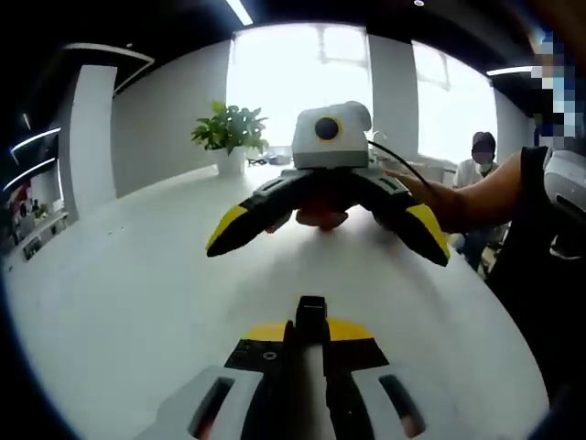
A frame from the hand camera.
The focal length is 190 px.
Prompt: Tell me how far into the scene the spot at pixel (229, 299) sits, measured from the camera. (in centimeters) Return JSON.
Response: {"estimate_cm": 15.1}

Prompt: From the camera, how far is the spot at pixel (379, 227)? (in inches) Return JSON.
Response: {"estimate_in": 11.1}

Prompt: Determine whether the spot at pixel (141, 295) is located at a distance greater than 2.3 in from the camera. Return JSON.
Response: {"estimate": true}

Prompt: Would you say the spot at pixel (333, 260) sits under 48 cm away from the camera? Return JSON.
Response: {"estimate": true}

